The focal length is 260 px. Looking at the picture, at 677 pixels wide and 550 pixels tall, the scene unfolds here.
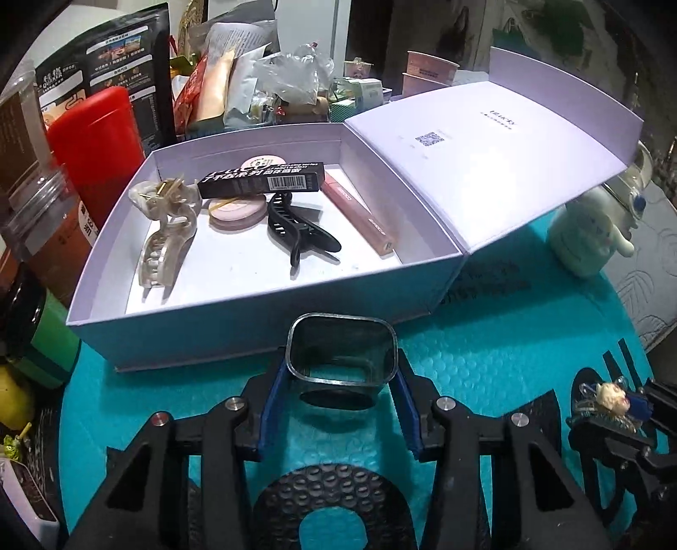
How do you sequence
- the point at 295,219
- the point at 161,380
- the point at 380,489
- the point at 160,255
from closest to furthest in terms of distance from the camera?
the point at 380,489, the point at 161,380, the point at 160,255, the point at 295,219

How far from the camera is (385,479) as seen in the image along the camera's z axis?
0.345 feet

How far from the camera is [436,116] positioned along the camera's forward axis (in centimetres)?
20.0

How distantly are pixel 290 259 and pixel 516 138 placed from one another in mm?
213

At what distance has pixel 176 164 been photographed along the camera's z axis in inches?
8.92

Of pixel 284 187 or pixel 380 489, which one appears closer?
pixel 380 489

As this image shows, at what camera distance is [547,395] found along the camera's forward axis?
0.131 meters

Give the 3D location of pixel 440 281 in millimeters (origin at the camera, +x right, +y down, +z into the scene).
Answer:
(59, -3, 140)

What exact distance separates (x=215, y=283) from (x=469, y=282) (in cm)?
19.6

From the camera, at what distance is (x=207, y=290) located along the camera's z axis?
0.167 metres

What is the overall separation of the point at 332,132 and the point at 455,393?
0.281 meters

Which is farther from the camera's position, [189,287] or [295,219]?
[295,219]

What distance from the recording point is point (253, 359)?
14.3cm

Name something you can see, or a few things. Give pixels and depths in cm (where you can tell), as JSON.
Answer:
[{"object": "green-banded jar", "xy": [46, 338]}, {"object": "small dark square cup", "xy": [340, 354], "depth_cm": 13.7}, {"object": "black clip", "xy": [296, 231], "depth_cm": 18.0}, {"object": "round compact", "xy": [234, 210], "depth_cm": 20.3}, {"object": "black carton", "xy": [262, 180], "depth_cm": 19.6}, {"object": "pink tube", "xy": [359, 210], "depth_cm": 21.5}]

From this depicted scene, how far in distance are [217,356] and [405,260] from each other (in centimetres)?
14.5

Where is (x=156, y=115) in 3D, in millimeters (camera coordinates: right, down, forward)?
(-235, -222, 220)

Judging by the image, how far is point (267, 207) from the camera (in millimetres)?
199

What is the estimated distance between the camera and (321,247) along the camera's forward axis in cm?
19.2
